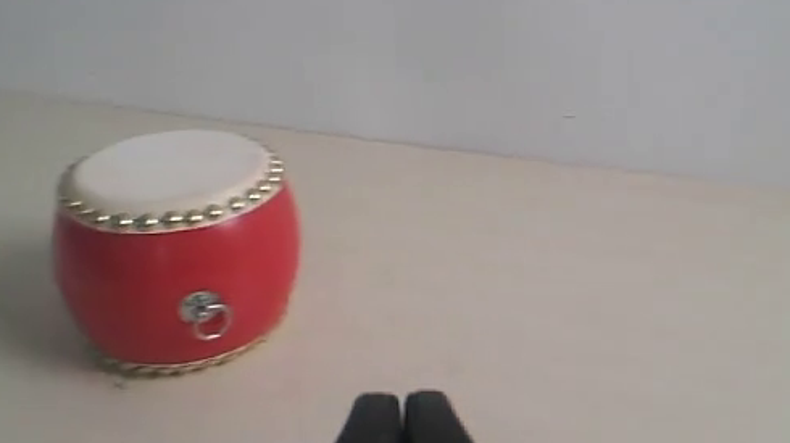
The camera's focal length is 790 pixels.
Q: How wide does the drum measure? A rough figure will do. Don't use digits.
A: thirteen centimetres
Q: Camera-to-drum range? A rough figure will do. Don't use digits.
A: forty centimetres
